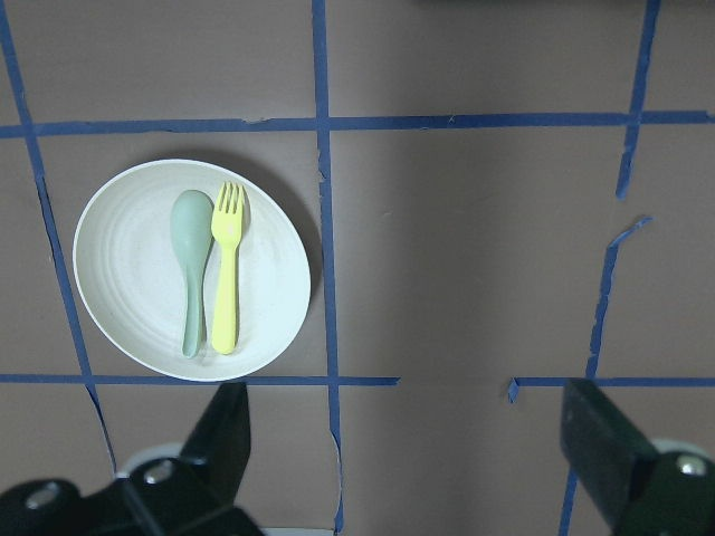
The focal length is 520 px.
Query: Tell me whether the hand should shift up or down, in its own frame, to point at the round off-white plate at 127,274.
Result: down
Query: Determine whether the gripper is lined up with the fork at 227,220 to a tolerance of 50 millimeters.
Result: no
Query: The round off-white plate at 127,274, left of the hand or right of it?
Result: left
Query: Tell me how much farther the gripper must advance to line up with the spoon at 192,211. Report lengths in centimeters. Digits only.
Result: 27.8
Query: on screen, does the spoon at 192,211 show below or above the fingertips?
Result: above
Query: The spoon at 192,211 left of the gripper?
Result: yes
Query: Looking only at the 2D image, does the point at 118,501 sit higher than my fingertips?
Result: no
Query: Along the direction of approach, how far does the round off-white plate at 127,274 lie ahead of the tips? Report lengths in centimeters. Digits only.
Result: 29.5
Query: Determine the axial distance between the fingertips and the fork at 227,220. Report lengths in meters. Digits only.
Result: 0.271
